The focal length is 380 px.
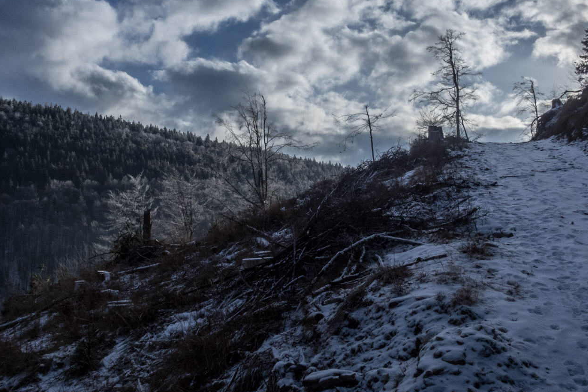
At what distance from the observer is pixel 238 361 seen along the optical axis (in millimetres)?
4800

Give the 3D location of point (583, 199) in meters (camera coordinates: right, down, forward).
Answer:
(6.89, 0.09, 8.72)

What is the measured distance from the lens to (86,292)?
883 centimetres

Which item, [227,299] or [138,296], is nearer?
[227,299]

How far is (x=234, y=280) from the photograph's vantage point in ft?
23.4

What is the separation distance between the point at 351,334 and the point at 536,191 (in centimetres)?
804

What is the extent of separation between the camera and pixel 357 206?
28.2 feet

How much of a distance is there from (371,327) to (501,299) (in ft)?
5.13

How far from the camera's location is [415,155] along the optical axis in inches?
602

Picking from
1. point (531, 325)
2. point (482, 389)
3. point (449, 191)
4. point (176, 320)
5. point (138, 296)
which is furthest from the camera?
point (449, 191)

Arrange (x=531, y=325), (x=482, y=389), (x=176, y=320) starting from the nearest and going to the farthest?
(x=482, y=389), (x=531, y=325), (x=176, y=320)

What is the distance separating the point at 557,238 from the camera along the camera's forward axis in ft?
21.4

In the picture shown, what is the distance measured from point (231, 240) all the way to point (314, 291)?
539 centimetres

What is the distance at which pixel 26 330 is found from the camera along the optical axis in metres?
8.19

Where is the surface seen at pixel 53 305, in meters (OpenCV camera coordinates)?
(-5.59, 2.57, 8.99)

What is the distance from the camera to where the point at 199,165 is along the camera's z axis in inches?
1679

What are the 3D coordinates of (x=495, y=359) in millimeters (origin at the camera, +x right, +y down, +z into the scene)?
(1776, 1445, 3275)

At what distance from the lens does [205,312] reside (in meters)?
6.50

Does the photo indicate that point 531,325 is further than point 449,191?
No

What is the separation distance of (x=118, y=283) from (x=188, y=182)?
2448cm

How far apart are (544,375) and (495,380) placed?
1.66 feet

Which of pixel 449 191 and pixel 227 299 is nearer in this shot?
pixel 227 299

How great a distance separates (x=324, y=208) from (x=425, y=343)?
5.62 m
